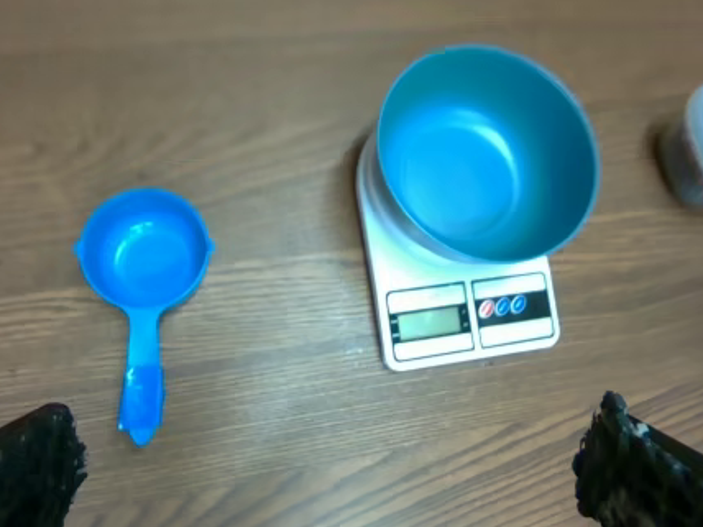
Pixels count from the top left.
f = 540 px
### Camera distance of the blue scoop at pixel (145, 245)?
[1] 0.67 metres [2] 0.26 metres [3] 0.16 metres [4] 0.41 metres
[4]

### how wide the blue bowl at pixel (488, 155) is?
[1] 0.33 metres [2] 0.16 metres
[2]

### What is the distance between the camera and the blue bowl at pixel (488, 155)?
[1] 0.12 metres [2] 0.45 metres [3] 0.23 metres
[2]

### What's the 3D distance the white digital scale at pixel (465, 311) to the blue bowl at pixel (488, 155)?
[1] 1.41 metres [2] 0.13 metres [3] 0.29 metres [4] 0.64 metres
[2]

